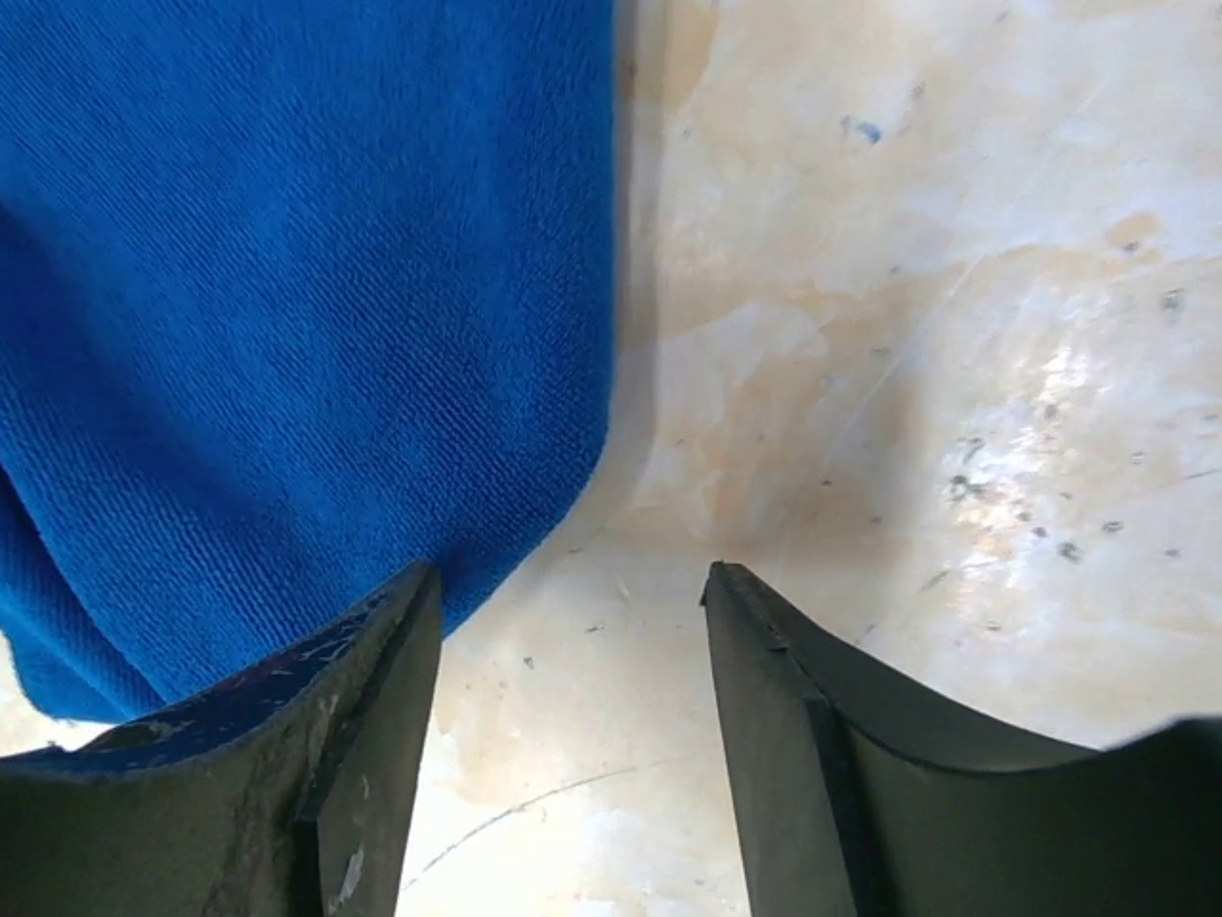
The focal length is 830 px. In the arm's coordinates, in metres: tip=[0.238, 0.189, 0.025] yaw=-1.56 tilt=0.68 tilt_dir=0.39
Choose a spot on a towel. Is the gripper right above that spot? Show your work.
Towel: at (203, 230)
Going straight down, the gripper lands at: (602, 549)
Offset right in the image ~ -0.076 m
Offset up in the image ~ 0.061 m
Image right, in the arm's axes = (cos(yaw), sin(yaw)) = (cos(-1.56), sin(-1.56)) = (0.011, -1.000)
Image up, in the arm's axes = (-sin(yaw), cos(yaw)) = (1.000, 0.011)
Move = offset right * image right + offset up * image up = -0.076 * (0.011, -1.000) + 0.061 * (1.000, 0.011) = (0.060, 0.077) m
Goal = tip + move = (0.238, 0.189) + (0.060, 0.077) = (0.298, 0.266) m
Length of the move = sqrt(0.060**2 + 0.077**2) = 0.098 m
Lined up (within 0.02 m)? 0.098 >= 0.02, so no
